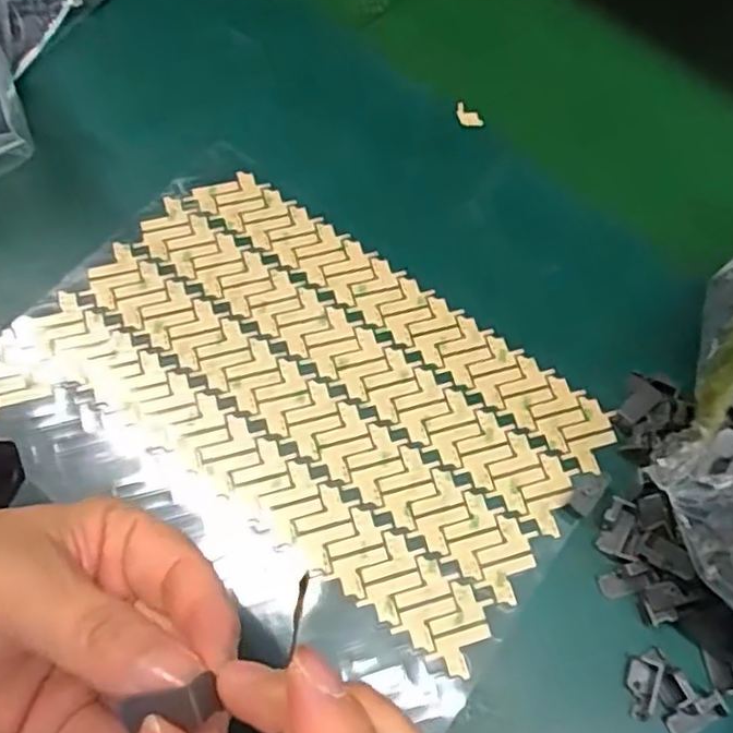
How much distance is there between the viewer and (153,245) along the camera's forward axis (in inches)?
13.59

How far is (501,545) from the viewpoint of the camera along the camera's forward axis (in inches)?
11.19

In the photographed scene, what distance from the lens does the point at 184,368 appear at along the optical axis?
0.317 metres

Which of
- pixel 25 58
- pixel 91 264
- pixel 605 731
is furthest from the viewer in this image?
pixel 25 58

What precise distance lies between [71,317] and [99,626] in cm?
19.0

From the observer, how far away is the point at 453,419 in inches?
12.14

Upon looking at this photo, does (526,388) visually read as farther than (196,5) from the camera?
No

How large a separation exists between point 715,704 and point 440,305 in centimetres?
19.7

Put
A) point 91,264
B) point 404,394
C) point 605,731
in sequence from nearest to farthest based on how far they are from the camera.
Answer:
point 605,731 → point 404,394 → point 91,264

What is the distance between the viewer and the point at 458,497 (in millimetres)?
293

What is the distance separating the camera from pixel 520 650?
0.875 feet

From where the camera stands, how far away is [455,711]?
0.257 meters

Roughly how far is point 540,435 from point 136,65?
0.288 metres

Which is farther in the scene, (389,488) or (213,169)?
(213,169)

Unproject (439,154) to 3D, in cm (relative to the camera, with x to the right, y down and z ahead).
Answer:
(3.8, -10.8, 36.8)

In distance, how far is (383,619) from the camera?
0.893ft

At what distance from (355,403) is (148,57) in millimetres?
229

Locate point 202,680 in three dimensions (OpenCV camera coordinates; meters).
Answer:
(-0.038, 0.073, 0.165)

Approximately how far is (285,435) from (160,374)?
61mm

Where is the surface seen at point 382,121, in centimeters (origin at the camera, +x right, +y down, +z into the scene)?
(0.9, -12.8, 38.0)

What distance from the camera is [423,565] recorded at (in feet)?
0.922

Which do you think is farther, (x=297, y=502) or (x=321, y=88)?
(x=321, y=88)

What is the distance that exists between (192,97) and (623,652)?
334 millimetres
